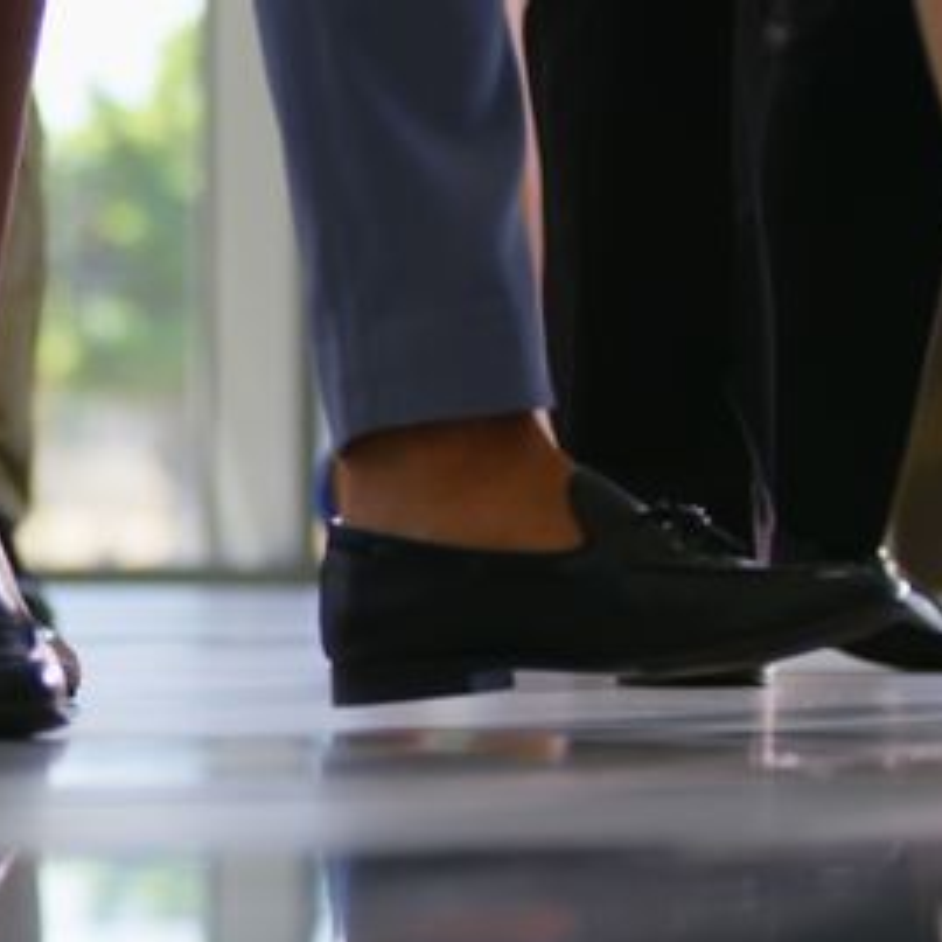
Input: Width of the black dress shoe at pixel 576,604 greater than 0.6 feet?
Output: no
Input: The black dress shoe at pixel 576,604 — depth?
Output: 8 feet
